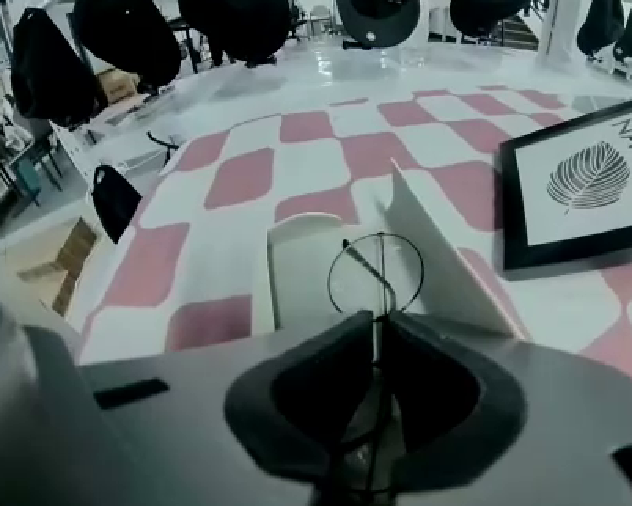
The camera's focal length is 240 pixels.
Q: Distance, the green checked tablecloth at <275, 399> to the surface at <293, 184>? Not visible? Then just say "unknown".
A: unknown
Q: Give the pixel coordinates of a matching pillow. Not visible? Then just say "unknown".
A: unknown
